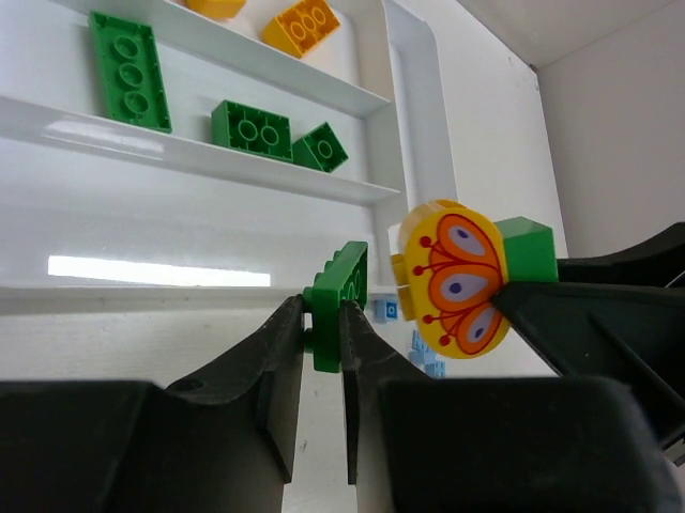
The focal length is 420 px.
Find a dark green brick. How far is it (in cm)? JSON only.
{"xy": [529, 239], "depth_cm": 16.4}
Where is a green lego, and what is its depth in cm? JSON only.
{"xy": [246, 128], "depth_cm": 26.2}
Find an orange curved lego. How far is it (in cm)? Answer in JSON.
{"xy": [451, 266], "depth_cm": 16.7}
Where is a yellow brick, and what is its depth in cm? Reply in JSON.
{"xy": [303, 26], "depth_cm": 30.8}
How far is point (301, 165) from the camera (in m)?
0.294
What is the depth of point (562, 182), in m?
0.733
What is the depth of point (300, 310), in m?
0.131
